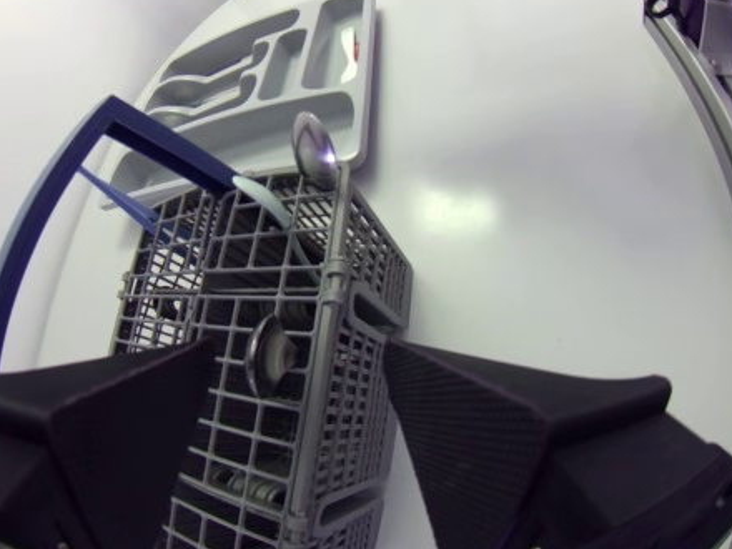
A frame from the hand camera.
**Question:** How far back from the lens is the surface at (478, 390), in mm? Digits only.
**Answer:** 68

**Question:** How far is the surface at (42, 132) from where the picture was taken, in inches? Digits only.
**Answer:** 18.1

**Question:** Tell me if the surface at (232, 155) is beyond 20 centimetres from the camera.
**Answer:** yes

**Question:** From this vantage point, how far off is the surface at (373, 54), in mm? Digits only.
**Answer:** 367

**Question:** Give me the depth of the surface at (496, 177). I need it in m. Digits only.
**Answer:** 0.265

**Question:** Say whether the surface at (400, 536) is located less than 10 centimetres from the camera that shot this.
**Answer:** no

